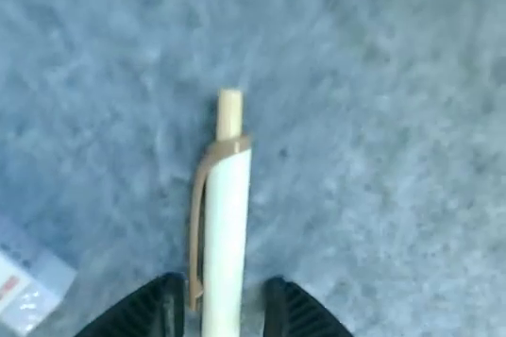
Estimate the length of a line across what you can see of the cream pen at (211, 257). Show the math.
True size ≈ 1.5 cm
Endpoints: (189, 256), (244, 260)
Size in pixels = sqrt((244 - 189)^2 + (260 - 256)^2) = 55 px
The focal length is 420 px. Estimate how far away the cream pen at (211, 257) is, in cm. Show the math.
Depth = focal length * true size / size in pixels = 420 * 1.5 / 55 = 11.5 cm
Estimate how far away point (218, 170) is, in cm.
10.6
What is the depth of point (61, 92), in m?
0.11
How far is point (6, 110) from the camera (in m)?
0.11
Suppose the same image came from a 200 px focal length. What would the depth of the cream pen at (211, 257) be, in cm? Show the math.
Depth = focal length * true size / size in pixels = 200 * 1.5 / 55 = 5.5 cm
